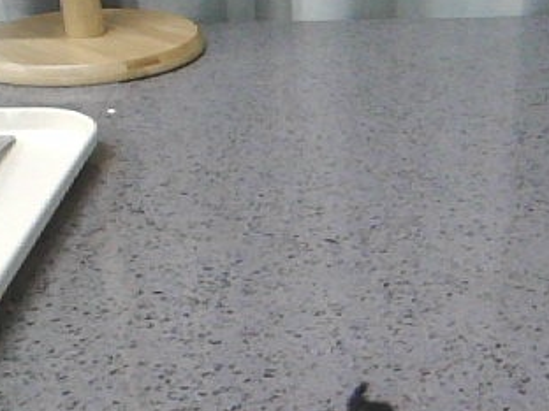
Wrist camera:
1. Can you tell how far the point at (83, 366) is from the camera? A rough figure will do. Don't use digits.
Twenty-seven centimetres
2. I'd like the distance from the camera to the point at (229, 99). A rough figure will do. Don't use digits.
Fifty centimetres
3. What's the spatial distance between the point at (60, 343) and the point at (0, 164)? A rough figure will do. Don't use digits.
Sixteen centimetres
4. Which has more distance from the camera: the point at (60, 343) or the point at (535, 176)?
The point at (535, 176)
